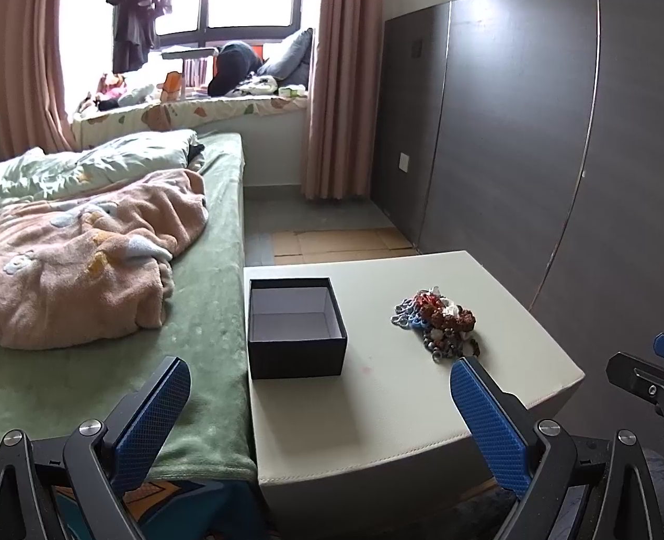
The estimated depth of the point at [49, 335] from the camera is 29.7 centimetres.
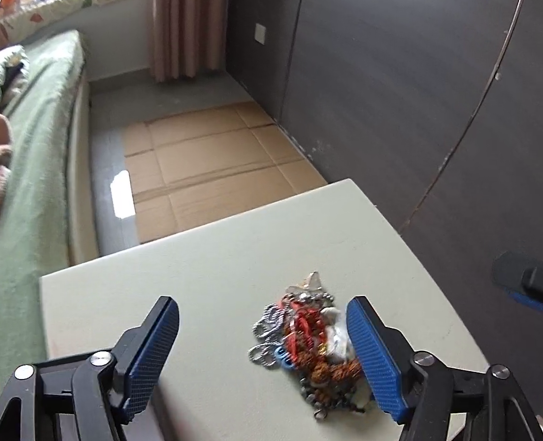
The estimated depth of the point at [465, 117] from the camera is 50.9 centimetres.
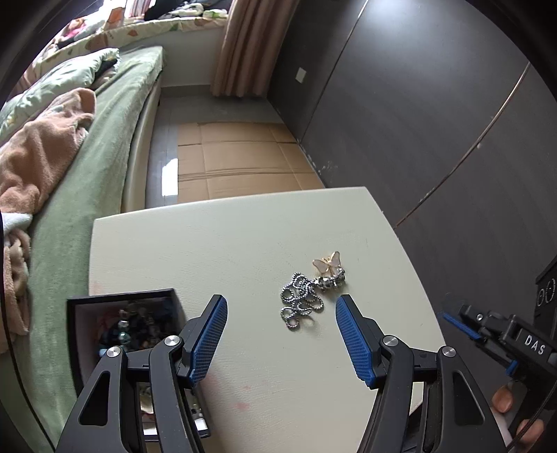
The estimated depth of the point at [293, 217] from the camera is 29.0 centimetres.
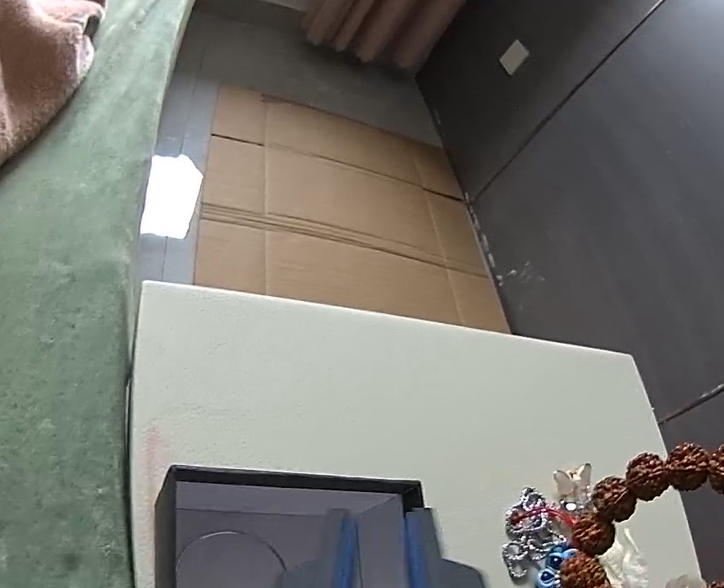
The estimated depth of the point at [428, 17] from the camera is 146.6 centimetres.
